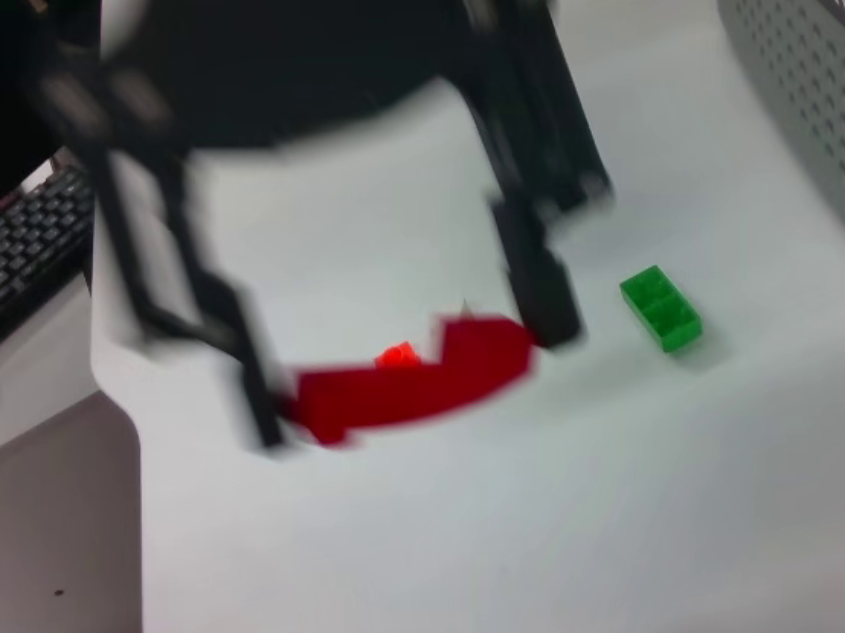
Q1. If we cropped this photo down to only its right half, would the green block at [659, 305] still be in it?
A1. Yes

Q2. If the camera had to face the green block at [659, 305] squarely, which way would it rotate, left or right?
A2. Right

